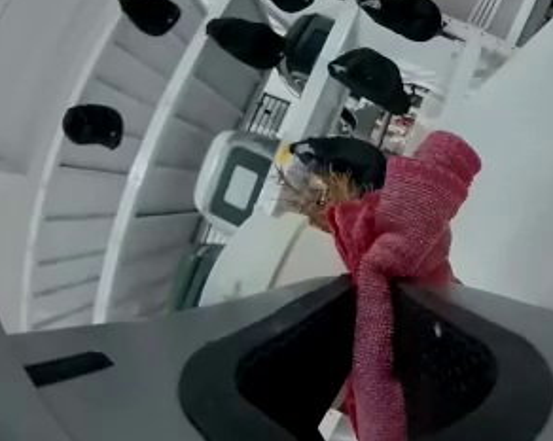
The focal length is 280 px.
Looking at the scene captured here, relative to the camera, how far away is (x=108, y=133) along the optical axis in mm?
913

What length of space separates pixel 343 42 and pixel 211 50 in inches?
18.05

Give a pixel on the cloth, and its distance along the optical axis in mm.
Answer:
[385,273], 104 mm

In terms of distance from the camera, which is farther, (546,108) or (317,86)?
(317,86)

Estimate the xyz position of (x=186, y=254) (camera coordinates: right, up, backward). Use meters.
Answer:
(-0.312, -0.123, -1.063)

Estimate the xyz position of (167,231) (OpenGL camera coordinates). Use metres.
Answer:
(-0.454, -0.057, -1.265)

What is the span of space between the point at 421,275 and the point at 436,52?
4.395 ft

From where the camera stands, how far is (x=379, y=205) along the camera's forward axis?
0.11 metres

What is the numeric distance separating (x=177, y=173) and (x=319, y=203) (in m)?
0.84

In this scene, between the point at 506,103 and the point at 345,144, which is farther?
the point at 345,144

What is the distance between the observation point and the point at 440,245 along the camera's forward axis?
101 millimetres

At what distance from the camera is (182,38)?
4.244ft

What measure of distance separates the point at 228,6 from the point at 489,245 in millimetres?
1008

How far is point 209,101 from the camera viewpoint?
1072 mm

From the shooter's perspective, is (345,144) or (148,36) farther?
(148,36)

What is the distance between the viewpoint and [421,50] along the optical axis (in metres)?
1.01

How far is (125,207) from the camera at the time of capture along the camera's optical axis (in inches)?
36.79

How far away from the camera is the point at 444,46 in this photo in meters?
0.98
